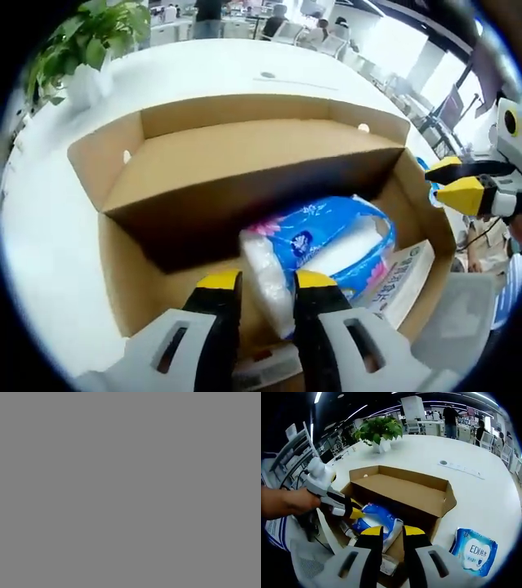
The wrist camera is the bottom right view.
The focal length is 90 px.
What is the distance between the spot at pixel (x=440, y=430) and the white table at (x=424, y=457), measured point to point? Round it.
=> about 314 cm
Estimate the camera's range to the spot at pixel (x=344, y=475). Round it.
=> about 54 cm
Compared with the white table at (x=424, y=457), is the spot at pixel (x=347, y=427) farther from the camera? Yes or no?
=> yes
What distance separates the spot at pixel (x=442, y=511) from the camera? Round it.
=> about 14 cm
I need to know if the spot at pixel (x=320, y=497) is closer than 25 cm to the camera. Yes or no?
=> yes
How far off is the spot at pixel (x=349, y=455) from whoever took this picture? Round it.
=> about 91 cm
